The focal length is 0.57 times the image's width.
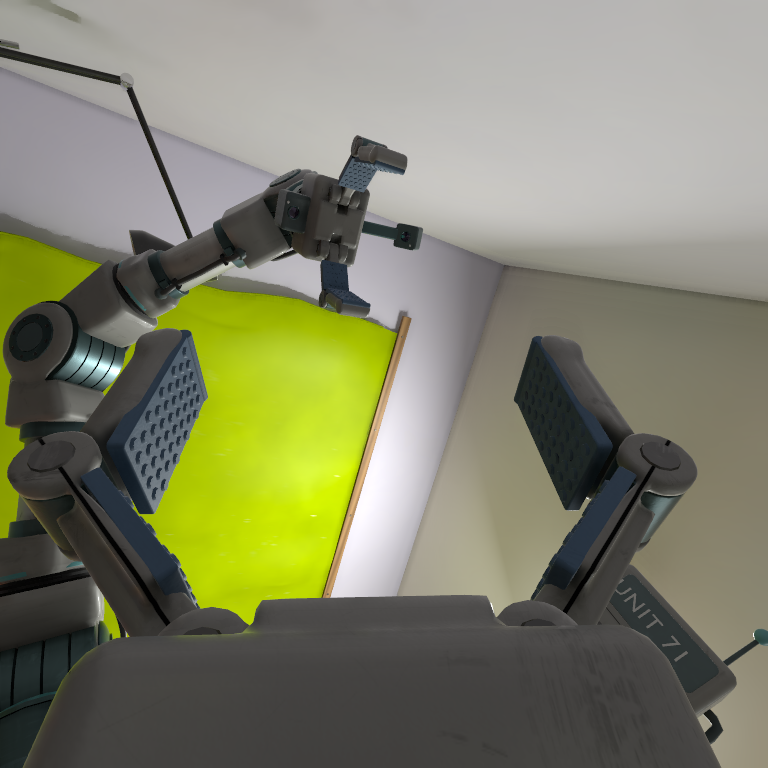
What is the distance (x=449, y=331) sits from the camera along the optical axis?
6.343 ft

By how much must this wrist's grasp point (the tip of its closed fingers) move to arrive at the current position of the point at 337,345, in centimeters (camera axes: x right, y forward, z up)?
(-16.3, 149.9, 13.4)

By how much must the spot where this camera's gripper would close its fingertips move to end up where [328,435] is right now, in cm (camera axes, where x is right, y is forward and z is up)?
(-21.3, 164.2, -20.9)

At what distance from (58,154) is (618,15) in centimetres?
130.3

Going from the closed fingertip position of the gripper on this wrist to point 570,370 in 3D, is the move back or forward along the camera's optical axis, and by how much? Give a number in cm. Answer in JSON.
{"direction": "back", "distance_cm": 1.9}

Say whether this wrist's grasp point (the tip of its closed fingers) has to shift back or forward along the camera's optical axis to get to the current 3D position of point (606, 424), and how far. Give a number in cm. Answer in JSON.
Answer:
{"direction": "back", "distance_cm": 3.3}

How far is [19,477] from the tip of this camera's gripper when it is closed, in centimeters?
8.4

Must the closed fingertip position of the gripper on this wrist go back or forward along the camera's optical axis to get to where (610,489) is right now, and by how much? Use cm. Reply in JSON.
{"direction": "back", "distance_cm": 4.8}

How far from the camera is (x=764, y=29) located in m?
0.311

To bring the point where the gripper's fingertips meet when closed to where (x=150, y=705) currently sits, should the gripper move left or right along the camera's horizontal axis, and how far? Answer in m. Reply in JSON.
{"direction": "left", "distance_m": 0.018}

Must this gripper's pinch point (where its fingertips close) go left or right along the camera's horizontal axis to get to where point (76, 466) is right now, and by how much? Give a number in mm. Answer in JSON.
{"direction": "left", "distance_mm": 52}

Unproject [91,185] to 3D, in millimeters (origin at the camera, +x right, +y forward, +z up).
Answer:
(-766, 1181, 520)

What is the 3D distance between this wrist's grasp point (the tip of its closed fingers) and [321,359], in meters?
1.502

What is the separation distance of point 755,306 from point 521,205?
77.1 cm

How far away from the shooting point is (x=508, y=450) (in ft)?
5.992

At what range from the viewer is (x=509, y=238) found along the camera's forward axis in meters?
1.332

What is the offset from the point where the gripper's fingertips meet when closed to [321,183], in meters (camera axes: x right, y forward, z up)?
(-0.048, 0.248, 0.165)

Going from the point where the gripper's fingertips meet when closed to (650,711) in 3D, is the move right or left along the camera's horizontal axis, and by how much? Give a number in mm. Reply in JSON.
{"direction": "right", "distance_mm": 34}

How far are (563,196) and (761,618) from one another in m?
1.145

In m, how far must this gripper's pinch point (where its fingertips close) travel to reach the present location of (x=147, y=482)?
0.065
